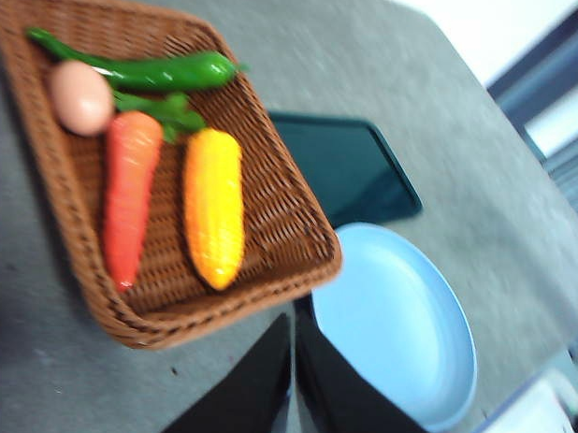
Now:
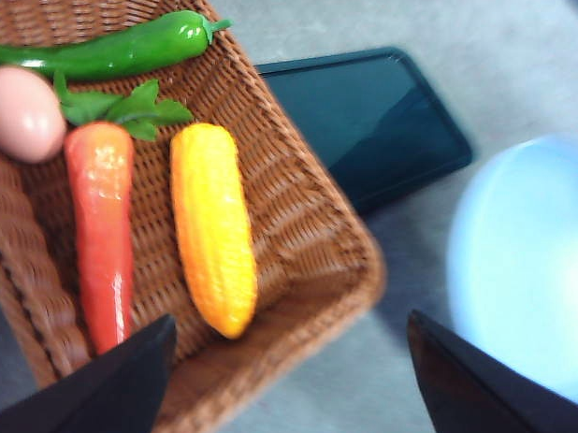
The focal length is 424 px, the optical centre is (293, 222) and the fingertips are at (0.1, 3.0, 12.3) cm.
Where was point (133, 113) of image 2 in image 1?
[162, 116]
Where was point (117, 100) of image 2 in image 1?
[153, 104]
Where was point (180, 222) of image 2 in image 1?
[190, 195]
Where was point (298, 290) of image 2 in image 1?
[275, 268]
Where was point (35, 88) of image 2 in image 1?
[95, 80]
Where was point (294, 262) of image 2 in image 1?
[273, 252]
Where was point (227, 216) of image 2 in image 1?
[228, 194]
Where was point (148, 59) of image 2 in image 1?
[180, 82]
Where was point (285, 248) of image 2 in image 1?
[267, 240]
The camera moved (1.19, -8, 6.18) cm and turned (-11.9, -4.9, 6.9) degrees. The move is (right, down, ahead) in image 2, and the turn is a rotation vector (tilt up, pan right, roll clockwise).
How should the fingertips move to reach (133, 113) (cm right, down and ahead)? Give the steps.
Match in image 1: (162, 116)
Lens distortion: small
Without the rotation = (162, 116) rotated by (11.9, 4.9, -6.9) degrees = (175, 36)
Parallax in y = 36 − 113 = -77 px
Pixels from centre = 36 − 222 = -186 px
Depth = (focal length × move down − pixels from centre × move ahead) / parallax = (424 × (-8) − (-186) × 6.18) / (-77) = (-3392 − (-1149.48)) / (-77) = -2242.52 / (-77) = 29.1 cm
Right of the camera = (x − centre x) × depth / focal length = (133 − 293) × 29.1 / 424 = -11.0 cm
Down from the camera = (y − centre y) × depth / focal length = (113 − 222) × 29.1 / 424 = -7.5 cm
From the fingertips = (right, down, depth) − fingertips = (-11.0, -7.5, 29.1) − (0.1, 3.0, 12.3) = (-11.1, -10.5, 16.8) cm
Is that point where the fingertips would close? no
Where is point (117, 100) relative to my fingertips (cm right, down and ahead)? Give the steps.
Match in image 1: (153, 104)
Lens distortion: small
Without the rotation = (153, 104) rotated by (11.9, 4.9, -6.9) degrees = (164, 24)
Parallax in y = 24 − 100 = -76 px
Pixels from centre = 24 − 222 = -198 px
Depth = (focal length × move down − pixels from centre × move ahead) / parallax = (424 × (-8) − (-198) × 6.18) / (-76) = (-3392 − (-1223.64)) / (-76) = -2168.36 / (-76) = 28.5 cm
Right of the camera = (x − centre x) × depth / focal length = (117 − 293) × 28.5 / 424 = -11.8 cm
Down from the camera = (y − centre y) × depth / focal length = (100 − 222) × 28.5 / 424 = -8.2 cm
From the fingertips = (right, down, depth) − fingertips = (-11.8, -8.2, 28.5) − (0.1, 3.0, 12.3) = (-11.9, -11.2, 16.2) cm
Is that point where the fingertips would close? no
